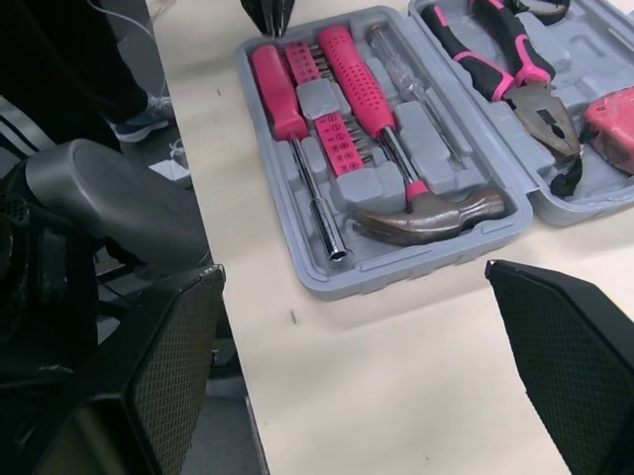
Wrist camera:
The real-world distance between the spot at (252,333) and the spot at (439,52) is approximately 21.4 cm.
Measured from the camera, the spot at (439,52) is 25.6 cm away.
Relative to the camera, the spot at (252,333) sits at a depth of 18.7 cm.
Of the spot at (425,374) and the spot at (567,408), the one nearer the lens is the spot at (567,408).
